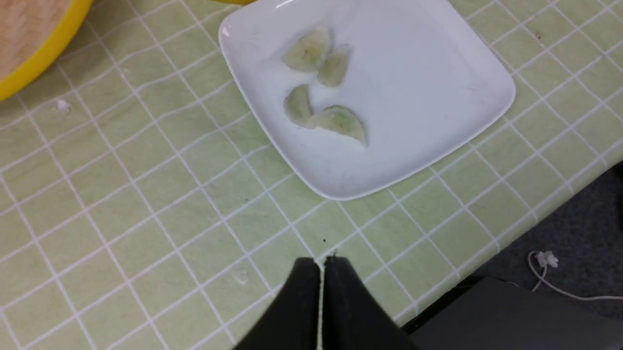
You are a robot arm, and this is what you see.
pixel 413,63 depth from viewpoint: 45.6 centimetres
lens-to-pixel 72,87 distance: 43.8 centimetres
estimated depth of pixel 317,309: 9.2 centimetres
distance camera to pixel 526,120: 44.5 centimetres
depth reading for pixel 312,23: 46.5 centimetres
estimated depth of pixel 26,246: 38.7 centimetres
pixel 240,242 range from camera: 39.4 centimetres
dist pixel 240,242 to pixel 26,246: 18.6 centimetres
